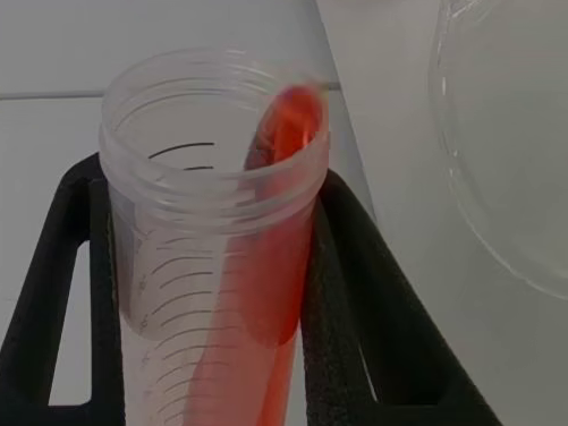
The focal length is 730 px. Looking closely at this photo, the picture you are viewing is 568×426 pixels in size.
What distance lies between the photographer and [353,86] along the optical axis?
0.45m

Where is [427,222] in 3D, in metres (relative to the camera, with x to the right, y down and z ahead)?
(0.074, 0.005, 0.417)

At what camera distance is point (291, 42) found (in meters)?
0.47

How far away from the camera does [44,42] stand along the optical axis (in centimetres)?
41.5

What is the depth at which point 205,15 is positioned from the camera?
460mm

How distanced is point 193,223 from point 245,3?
0.39 m

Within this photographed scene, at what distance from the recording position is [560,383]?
328mm

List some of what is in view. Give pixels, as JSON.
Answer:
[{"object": "tilted test tube", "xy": [214, 281]}]

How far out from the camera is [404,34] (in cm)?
40.6

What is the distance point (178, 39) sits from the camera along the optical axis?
44.7 cm

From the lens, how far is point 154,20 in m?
0.45

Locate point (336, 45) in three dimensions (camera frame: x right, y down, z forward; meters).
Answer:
(0.029, -0.100, 0.451)
